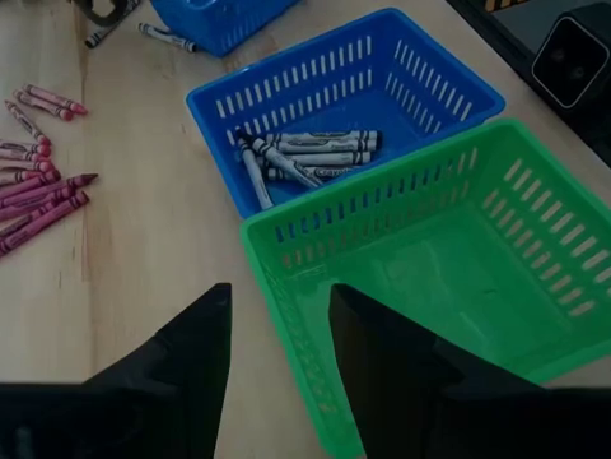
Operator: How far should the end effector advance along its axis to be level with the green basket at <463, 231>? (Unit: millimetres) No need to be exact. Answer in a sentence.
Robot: Along the tool axis, the green basket at <463, 231> sits beyond the tool tip by 131 mm.
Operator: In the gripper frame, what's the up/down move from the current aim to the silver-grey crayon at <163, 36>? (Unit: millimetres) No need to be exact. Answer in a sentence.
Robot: To line the gripper up with the silver-grey crayon at <163, 36> in its own frame, it must move 99 mm up.
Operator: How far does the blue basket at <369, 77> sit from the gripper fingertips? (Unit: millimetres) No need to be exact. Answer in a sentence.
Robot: The blue basket at <369, 77> is located 247 mm from the end effector's fingertips.
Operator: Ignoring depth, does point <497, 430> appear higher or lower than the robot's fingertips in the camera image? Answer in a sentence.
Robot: Point <497, 430> is lower in the camera image.
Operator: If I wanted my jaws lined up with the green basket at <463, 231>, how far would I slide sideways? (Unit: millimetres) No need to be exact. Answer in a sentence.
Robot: The lateral move that lines the hand up with the green basket at <463, 231> is 117 mm right.
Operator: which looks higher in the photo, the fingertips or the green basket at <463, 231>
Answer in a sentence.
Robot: The green basket at <463, 231> is higher in the photo.
